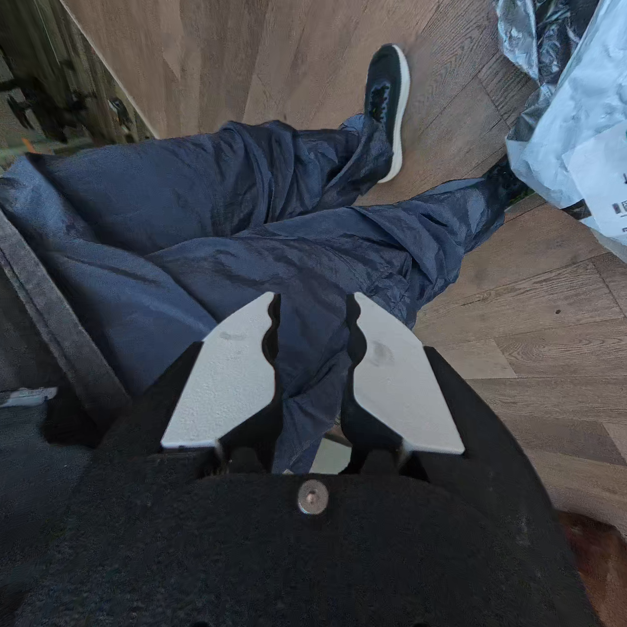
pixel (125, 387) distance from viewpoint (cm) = 16.5
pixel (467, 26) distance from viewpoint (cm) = 56.8
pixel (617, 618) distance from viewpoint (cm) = 80.4
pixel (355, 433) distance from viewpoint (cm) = 7.3
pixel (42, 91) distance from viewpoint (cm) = 244.3
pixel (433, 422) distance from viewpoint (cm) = 6.8
